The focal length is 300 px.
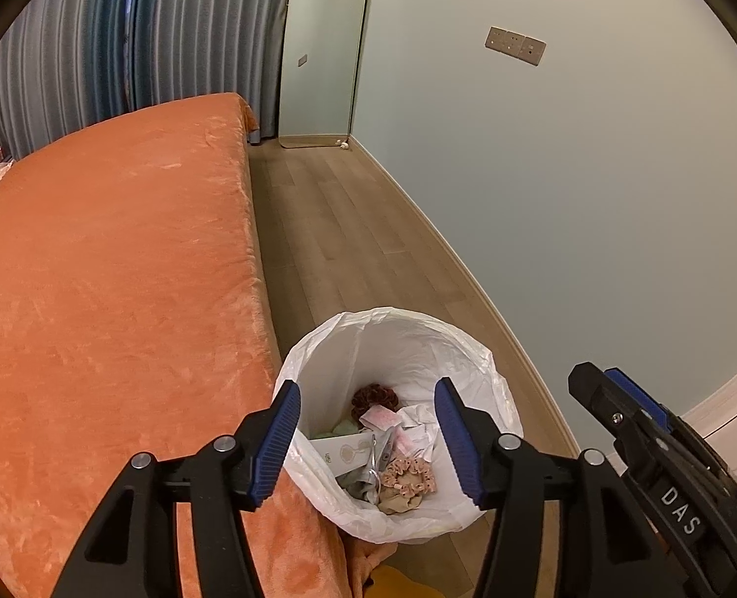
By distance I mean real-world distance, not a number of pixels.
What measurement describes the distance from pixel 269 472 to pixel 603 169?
2.913 ft

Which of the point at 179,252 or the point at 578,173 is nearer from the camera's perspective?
the point at 179,252

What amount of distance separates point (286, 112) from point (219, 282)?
5.859 feet

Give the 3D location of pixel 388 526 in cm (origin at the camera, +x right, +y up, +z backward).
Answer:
(1.8, -18.8, -20.0)

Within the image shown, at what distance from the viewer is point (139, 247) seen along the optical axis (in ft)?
1.27

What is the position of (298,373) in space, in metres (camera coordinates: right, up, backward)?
(-0.064, -0.068, -0.266)

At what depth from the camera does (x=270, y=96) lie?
5.029 feet

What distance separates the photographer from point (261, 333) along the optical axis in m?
0.36

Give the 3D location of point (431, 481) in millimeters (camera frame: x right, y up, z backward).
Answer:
(85, -242, -344)

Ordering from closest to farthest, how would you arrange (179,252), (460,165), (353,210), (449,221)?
(179,252), (460,165), (449,221), (353,210)

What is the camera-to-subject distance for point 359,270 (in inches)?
44.92

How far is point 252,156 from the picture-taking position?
1.64 metres

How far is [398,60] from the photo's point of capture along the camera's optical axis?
47.56 inches

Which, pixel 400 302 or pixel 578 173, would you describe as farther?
pixel 400 302

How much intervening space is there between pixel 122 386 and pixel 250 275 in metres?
0.24

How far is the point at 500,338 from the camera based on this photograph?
3.326ft

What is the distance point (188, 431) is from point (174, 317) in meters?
0.15

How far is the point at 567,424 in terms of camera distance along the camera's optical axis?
771 mm

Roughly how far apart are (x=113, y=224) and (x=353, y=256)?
88.6 centimetres

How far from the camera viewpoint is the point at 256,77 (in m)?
1.38

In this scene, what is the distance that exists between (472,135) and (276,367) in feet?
3.45

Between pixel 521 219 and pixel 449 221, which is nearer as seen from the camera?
pixel 521 219

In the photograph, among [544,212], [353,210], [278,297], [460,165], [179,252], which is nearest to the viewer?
[179,252]
